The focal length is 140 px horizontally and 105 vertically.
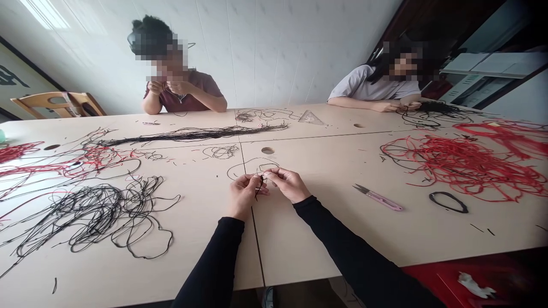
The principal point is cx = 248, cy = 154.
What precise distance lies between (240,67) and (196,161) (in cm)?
167.0

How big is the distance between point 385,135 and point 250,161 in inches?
24.55

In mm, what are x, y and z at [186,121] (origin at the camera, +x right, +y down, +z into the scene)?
(-345, -245, 755)

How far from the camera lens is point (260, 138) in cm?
59.1

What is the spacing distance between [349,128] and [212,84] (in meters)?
0.827

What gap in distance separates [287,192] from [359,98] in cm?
110.8

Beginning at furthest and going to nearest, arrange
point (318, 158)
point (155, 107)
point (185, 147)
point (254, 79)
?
point (254, 79), point (155, 107), point (185, 147), point (318, 158)

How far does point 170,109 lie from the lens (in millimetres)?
890

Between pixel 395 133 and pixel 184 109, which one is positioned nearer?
pixel 395 133

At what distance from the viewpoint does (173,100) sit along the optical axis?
83.9 cm

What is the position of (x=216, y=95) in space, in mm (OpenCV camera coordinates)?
(-192, -475, 822)

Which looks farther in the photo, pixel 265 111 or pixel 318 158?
pixel 265 111

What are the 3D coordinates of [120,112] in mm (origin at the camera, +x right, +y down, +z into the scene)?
(-1577, -694, 1664)

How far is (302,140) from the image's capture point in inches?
22.63

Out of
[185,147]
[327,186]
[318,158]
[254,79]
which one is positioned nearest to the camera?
[327,186]

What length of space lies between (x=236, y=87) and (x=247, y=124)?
4.415ft

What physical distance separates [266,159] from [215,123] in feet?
1.386

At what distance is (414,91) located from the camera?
33.54 inches

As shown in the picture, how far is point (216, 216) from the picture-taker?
12.66 inches

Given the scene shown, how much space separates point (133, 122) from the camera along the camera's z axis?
2.592 feet

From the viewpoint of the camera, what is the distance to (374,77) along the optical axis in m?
0.807

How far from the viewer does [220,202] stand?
0.349 m

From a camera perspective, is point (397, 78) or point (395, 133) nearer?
point (395, 133)
